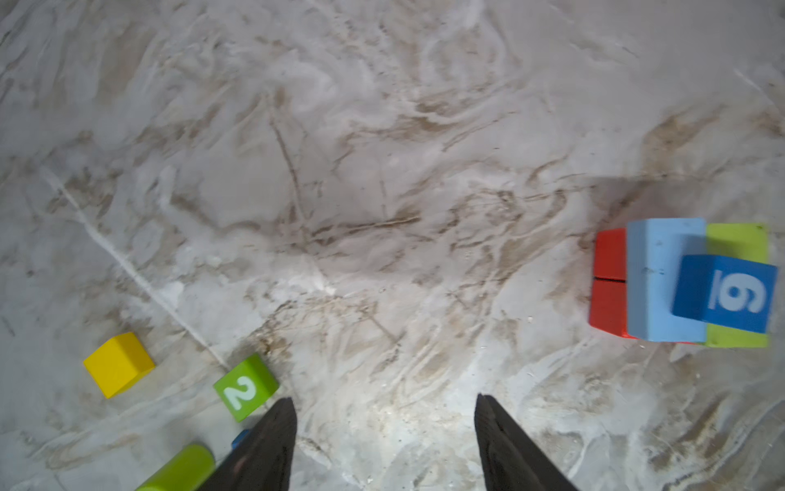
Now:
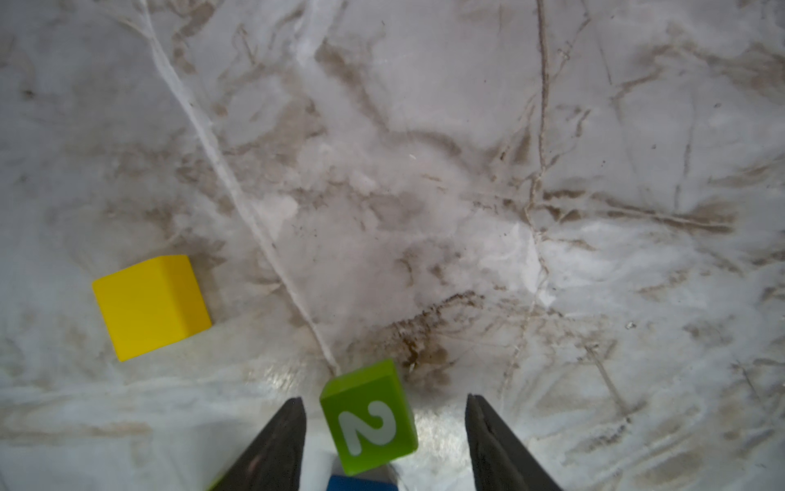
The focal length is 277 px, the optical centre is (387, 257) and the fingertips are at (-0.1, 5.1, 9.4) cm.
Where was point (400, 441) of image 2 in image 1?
[259, 394]
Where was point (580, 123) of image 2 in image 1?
[319, 189]
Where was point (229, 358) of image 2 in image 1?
[170, 381]
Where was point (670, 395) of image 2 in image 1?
[418, 322]
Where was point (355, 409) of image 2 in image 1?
[232, 385]
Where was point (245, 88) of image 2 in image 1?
[139, 232]
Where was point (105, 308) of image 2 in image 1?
[94, 374]
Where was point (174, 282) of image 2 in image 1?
[125, 347]
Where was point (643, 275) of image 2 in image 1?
[380, 260]
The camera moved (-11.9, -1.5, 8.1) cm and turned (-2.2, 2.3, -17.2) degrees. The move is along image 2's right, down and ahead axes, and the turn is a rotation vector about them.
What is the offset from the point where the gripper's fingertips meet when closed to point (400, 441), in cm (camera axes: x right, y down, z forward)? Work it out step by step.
Match in image 1: (259, 394)
Lens distortion: small
Without the rotation = (259, 394) rotated by (2.2, -2.3, 17.2) degrees = (214, 338)
Shift in x = 214 - 400 = -186 px
Pixels from centre = 214 - 387 = -173 px
Depth = (focal length * move right - pixels from centre * move ahead) / shift = (277 * (-11.9) - (-173) * 8.1) / (-186) = (-3296.3 - (-1401.3)) / (-186) = -1895 / (-186) = 10.2 cm
Right of the camera: about 0.5 cm
Down from the camera: about 6.3 cm
Offset = (right, down, depth) - fingertips = (0.5, 6.3, 10.2) - (-0.1, 5.1, 9.4) = (0.6, 1.2, 0.8) cm
Would the fingertips close on that exact spot? maybe
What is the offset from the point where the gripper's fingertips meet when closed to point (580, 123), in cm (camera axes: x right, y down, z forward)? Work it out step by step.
Match in image 1: (319, 189)
Lens distortion: small
Without the rotation = (319, 189) rotated by (2.2, -2.3, 17.2) degrees = (332, 158)
Shift in x = 332 - 580 = -248 px
Pixels from centre = 332 - 387 = -55 px
Depth = (focal length * move right - pixels from centre * move ahead) / shift = (277 * (-11.9) - (-55) * 8.1) / (-248) = (-3296.3 - (-445.5)) / (-248) = -2850.8 / (-248) = 11.5 cm
Right of the camera: about 8.0 cm
Down from the camera: about -5.2 cm
Offset = (right, down, depth) - fingertips = (8.0, -5.2, 11.5) - (-0.1, 5.1, 9.4) = (8.1, -10.3, 2.1) cm
Would the fingertips close on that exact spot? no
